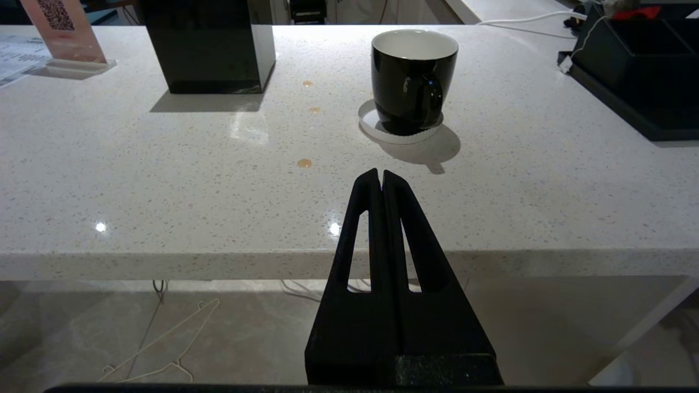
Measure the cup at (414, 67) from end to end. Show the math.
Real span ≈ 12.1 cm
Edge pixels: (413, 134), (415, 30)
Span in the image = √((415 - 413)² + (134 - 30)²) = 104 px
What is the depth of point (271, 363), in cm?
106.6
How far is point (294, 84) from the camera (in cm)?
52.2
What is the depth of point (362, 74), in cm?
54.6
